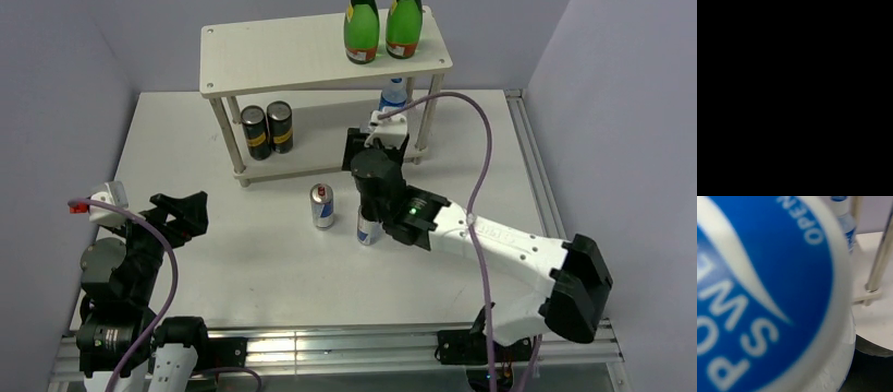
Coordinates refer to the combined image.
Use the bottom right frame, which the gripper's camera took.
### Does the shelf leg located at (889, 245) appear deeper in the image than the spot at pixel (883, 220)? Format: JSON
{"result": false}

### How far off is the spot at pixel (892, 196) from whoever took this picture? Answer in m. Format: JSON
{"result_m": 0.511}

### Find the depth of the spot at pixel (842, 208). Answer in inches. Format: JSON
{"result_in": 10.8}

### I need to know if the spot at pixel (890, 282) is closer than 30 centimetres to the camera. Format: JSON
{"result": false}

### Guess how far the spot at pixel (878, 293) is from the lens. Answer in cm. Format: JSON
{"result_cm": 40.7}

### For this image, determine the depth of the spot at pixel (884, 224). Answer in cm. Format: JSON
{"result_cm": 58.4}

